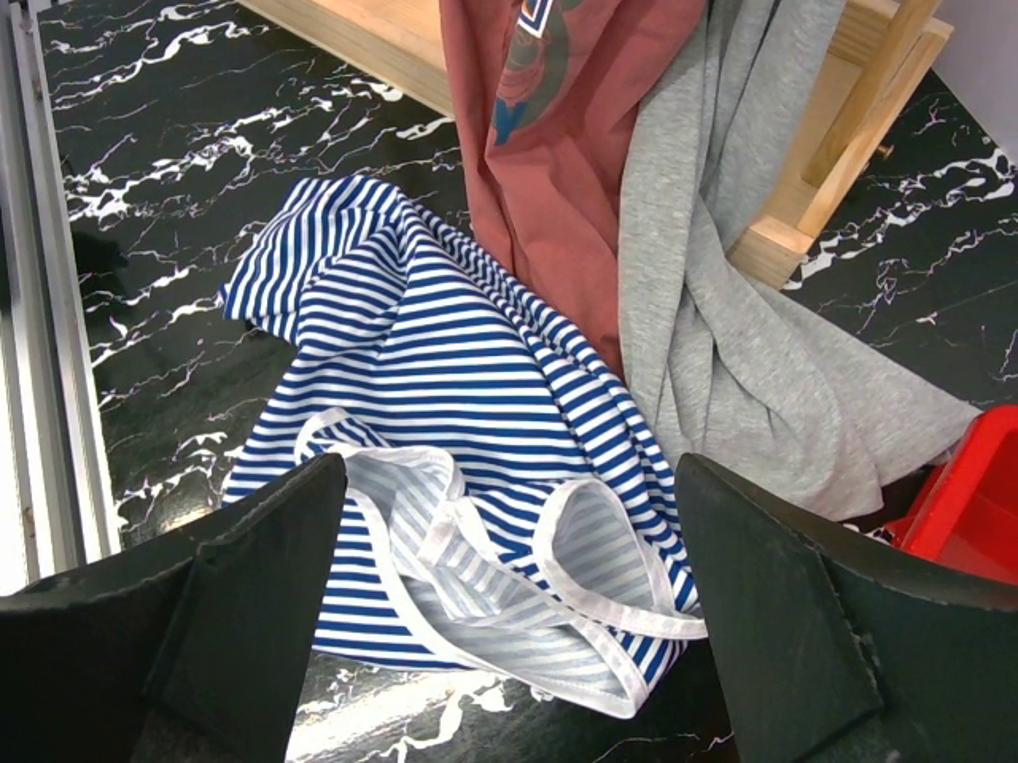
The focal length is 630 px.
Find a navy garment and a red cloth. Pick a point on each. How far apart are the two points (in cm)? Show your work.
Navy garment: pixel (511, 541), depth ≈ 32.4 cm
Red cloth: pixel (549, 75), depth ≈ 32.7 cm
Offset across the image ≈ 24.6 cm
Depth offset = 32.7 − 32.4 = 0.3 cm
Distance = √(offset across the image² + depth offset²) = √(24.6² + 0.3²) = 24.6 cm
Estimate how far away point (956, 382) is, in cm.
41.6
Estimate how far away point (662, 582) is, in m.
0.345
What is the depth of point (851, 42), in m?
0.489
